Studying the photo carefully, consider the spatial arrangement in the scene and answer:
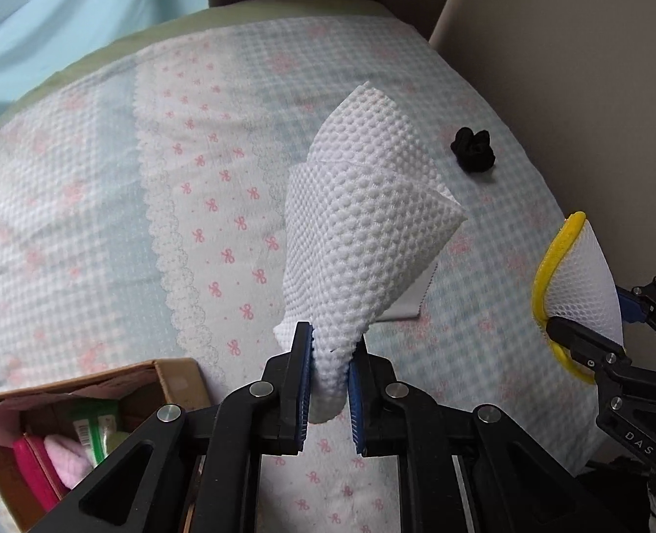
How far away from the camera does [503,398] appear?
288mm

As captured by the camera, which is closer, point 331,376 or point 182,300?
point 331,376

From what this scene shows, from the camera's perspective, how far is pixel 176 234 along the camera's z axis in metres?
0.298

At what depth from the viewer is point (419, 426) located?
65mm

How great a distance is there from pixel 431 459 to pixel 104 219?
0.386 metres

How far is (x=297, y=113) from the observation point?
1.160 feet

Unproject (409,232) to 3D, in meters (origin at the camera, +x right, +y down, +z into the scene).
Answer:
(0.027, -0.011, 0.098)

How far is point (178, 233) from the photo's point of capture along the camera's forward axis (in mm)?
298

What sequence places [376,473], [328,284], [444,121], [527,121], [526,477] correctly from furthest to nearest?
[527,121]
[444,121]
[376,473]
[328,284]
[526,477]

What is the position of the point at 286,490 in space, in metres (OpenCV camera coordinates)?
(-0.042, 0.229, 0.243)

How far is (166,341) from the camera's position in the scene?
0.272 metres

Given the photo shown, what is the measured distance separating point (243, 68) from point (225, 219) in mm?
249

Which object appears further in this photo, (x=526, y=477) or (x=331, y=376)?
(x=331, y=376)

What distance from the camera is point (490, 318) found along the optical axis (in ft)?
1.030

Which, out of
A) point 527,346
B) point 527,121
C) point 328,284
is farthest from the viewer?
point 527,121

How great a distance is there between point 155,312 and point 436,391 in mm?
308

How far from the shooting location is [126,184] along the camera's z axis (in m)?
0.300

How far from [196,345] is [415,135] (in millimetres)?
271

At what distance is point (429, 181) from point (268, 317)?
222 mm

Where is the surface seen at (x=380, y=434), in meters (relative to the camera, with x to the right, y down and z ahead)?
(0.013, 0.043, 0.068)

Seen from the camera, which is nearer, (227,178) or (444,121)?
(227,178)

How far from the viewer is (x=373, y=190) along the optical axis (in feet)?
0.302

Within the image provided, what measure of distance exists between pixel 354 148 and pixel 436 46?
79.7 centimetres
